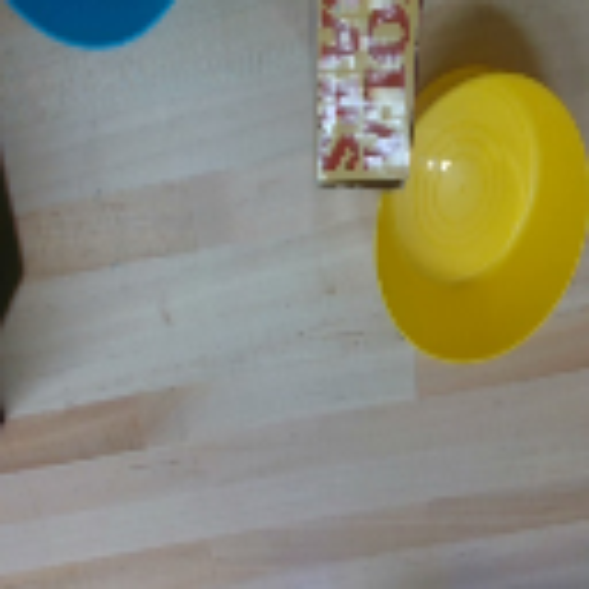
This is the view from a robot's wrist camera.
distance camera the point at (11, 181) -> approx. 0.348 meters
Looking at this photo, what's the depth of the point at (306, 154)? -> approx. 0.346 meters
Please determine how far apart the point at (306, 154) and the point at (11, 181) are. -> approx. 0.179 meters
